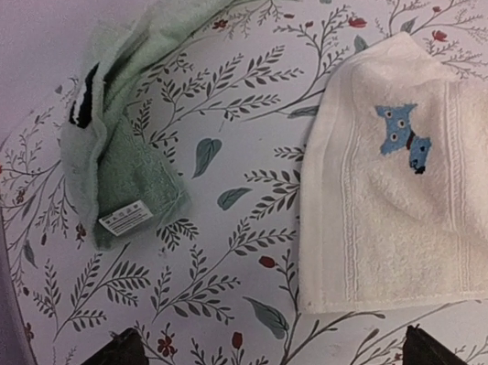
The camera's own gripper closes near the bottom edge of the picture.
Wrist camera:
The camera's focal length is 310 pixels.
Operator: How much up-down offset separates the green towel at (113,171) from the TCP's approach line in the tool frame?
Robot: 14 millimeters up.
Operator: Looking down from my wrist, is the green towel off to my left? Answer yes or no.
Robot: Yes.
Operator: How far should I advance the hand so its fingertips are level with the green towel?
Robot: 124 millimeters.
